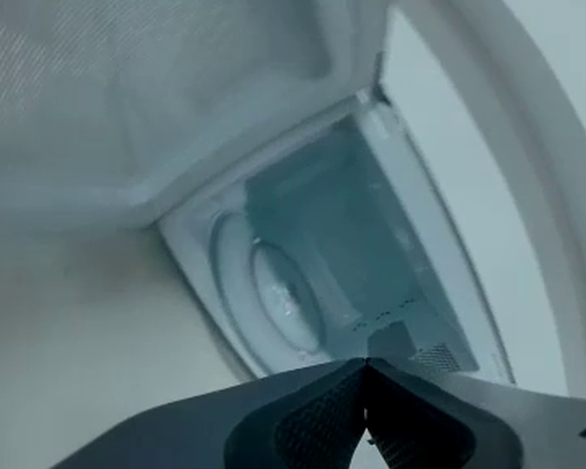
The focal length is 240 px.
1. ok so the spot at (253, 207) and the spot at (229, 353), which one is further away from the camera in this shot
The spot at (253, 207)
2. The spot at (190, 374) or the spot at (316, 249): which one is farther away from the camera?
The spot at (316, 249)
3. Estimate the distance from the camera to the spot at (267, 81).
Approx. 14.0 cm
